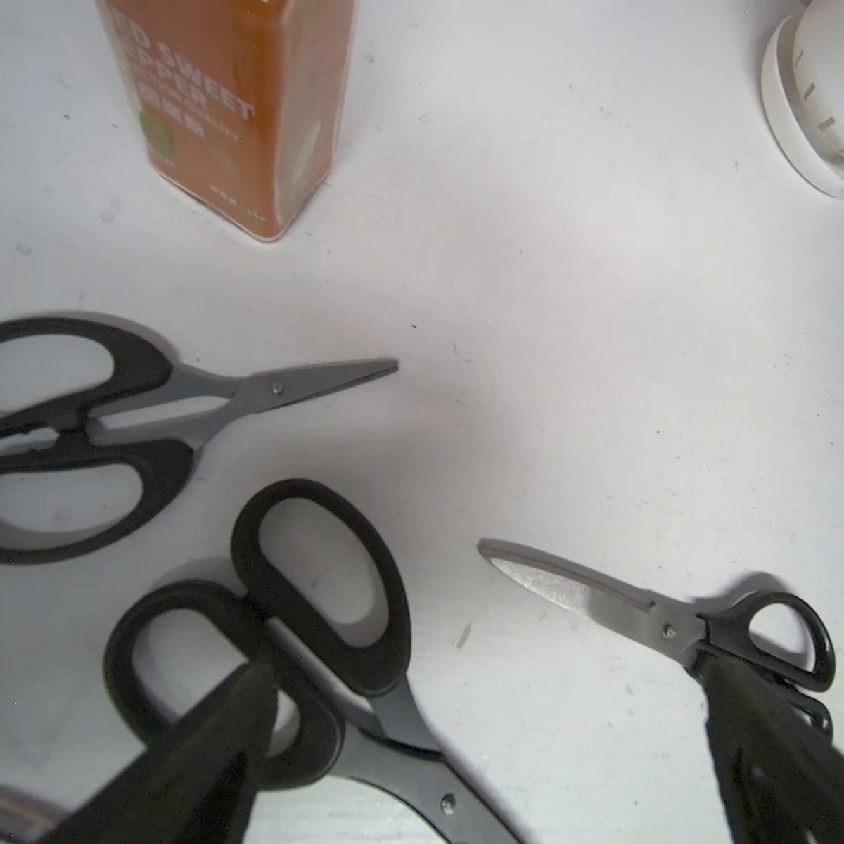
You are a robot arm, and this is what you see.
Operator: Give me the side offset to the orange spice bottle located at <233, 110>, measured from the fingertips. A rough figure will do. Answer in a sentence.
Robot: Centering the tool tip on the orange spice bottle located at <233, 110> calls for a sideways translation of 6 centimetres to the left.
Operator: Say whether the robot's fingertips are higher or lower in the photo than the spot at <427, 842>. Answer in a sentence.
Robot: The robot's fingertips are higher in the photo.
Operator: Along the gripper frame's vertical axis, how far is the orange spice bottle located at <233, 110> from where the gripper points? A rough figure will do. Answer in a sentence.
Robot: For the arm to point straight at the orange spice bottle located at <233, 110>, its up/down shift in the gripper's own frame is 10 centimetres up.
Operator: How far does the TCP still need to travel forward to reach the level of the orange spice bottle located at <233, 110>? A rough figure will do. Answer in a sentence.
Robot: Along the gripper's pointing direction, the orange spice bottle located at <233, 110> lies ahead of the fingertips by 6 centimetres.
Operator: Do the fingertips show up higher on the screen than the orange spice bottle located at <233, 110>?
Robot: No.
